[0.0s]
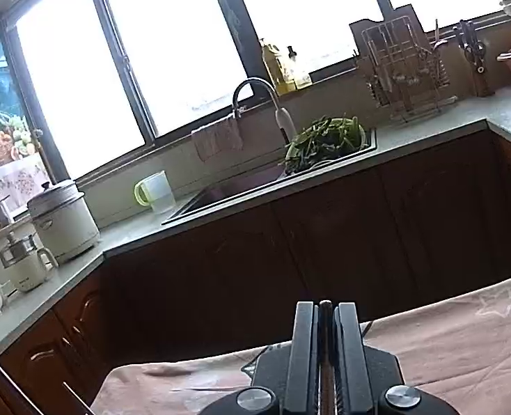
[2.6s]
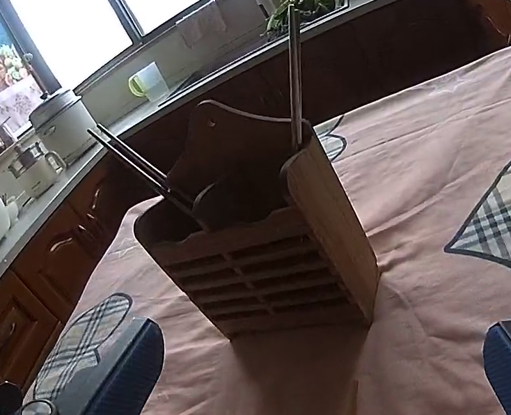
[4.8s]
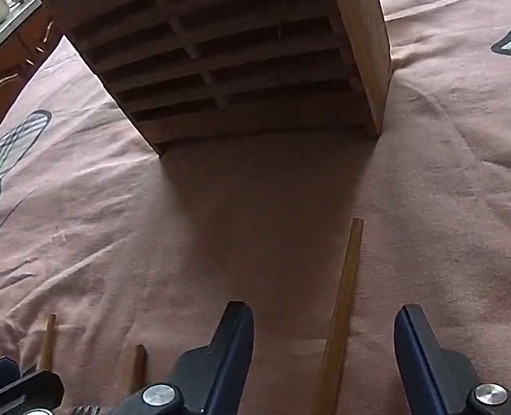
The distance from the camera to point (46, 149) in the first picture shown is 2.36 m.
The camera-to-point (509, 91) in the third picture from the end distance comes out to 1.32 m.
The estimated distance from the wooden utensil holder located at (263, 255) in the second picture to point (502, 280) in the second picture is 0.17 m.
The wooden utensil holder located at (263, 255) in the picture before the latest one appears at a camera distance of 0.29 m.
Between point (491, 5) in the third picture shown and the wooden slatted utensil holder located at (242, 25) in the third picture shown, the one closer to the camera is the wooden slatted utensil holder located at (242, 25) in the third picture shown.
